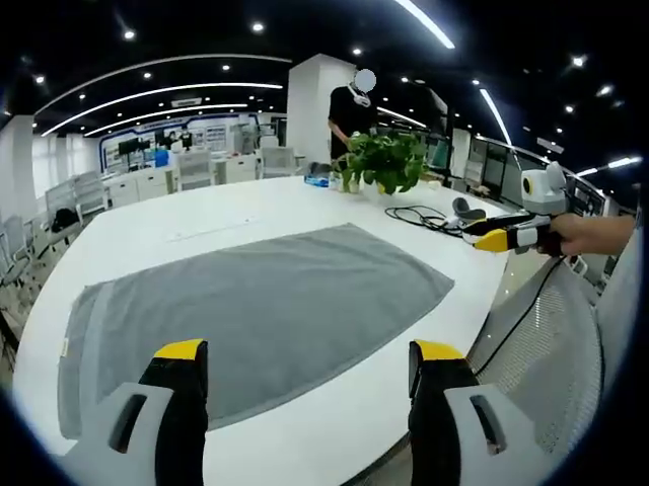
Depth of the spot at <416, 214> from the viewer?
0.765 meters
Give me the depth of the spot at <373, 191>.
1.002 meters
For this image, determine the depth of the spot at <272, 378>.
0.201 meters
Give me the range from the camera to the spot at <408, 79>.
3.009 meters
